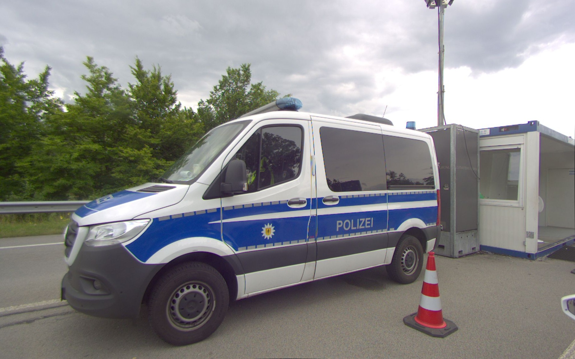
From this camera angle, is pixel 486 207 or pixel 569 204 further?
pixel 569 204

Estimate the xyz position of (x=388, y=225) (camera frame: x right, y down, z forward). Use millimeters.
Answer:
(1325, 567, 3953)

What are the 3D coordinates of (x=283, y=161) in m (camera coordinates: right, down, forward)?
(-0.09, -0.25, 3.84)

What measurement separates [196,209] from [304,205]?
48.3 inches

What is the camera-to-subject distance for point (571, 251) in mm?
5233

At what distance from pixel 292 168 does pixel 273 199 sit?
1.78 ft

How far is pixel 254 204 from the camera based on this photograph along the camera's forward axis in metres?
3.01

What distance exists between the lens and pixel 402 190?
443cm

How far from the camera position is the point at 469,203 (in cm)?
672

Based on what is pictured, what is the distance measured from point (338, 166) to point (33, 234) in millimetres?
7901

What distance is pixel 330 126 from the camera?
3723 millimetres

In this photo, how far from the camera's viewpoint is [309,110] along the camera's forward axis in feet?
11.5

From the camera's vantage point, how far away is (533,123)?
20.0 feet

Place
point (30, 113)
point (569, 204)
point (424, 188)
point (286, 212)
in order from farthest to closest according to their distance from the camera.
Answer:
1. point (30, 113)
2. point (569, 204)
3. point (424, 188)
4. point (286, 212)

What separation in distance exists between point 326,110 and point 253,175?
1.66 m

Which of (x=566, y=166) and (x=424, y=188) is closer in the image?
(x=424, y=188)

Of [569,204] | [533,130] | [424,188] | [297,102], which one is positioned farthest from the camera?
[569,204]

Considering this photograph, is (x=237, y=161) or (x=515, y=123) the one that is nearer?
(x=237, y=161)

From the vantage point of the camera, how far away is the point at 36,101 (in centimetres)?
1275

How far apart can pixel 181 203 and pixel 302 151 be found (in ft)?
4.74

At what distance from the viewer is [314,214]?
3.43m

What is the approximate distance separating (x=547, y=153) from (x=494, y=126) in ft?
19.5

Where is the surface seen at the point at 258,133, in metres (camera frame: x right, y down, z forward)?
(-0.48, -0.72, 4.59)
